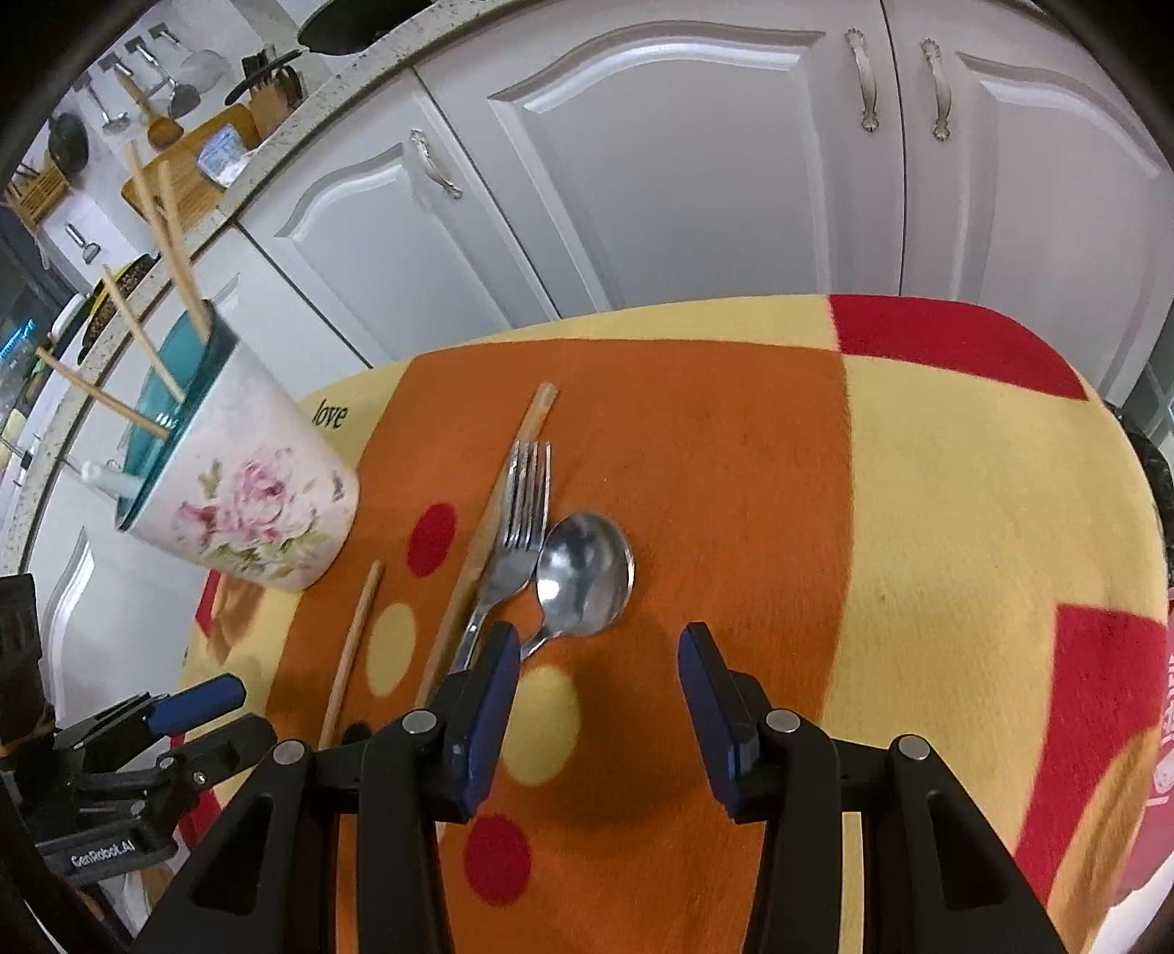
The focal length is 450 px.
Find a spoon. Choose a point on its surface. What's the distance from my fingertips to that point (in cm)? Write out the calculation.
Where the fingertips would meet: pixel (595, 645), depth ≈ 12.9 cm
Spoon: pixel (585, 574), depth ≈ 14.1 cm
Forward = object depth - fingertip depth = 14.1 - 12.9 = 1.2 cm
Right of the fingertips ≈ -0.3 cm
Down from the fingertips ≈ -2.0 cm
Distance = √(forward² + right² + down²) = √(1.2² + (-0.3)² + (-2.0)²) = 2.4 cm
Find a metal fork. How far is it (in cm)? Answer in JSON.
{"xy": [527, 478], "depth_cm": 18.0}
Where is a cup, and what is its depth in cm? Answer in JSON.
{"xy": [242, 492], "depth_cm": 15.8}
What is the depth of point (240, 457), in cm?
15.3
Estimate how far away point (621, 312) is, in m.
0.224
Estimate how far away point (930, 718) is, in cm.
9.6
